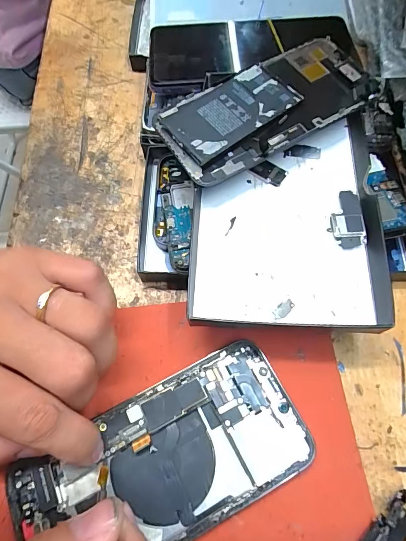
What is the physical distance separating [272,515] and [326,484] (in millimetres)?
31

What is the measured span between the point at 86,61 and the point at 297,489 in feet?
1.19

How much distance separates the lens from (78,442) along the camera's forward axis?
0.16 metres

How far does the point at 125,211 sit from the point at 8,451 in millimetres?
159

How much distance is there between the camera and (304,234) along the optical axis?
8.14 inches

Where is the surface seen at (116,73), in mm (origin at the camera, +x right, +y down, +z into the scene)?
(-77, -174, 305)

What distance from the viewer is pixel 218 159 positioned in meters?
0.21

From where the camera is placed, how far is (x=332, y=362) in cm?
19.9

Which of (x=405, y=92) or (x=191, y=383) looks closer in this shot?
(x=191, y=383)

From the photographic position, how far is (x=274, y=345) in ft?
0.66

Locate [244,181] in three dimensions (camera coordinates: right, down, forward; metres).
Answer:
(0.026, -0.057, 0.219)

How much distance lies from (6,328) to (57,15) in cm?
33.9

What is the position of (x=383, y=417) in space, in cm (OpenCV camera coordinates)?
(10.1, 8.2, 19.1)

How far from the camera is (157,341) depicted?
207mm

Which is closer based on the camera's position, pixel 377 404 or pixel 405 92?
pixel 377 404

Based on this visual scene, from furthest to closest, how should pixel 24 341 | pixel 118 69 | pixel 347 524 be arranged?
pixel 118 69
pixel 347 524
pixel 24 341

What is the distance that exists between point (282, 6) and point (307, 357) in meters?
0.28

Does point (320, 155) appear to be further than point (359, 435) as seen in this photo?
Yes

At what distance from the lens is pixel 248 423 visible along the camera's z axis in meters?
0.18

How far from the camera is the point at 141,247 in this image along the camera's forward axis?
0.24 m

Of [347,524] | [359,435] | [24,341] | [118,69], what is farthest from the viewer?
[118,69]

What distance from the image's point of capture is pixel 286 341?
0.20 m
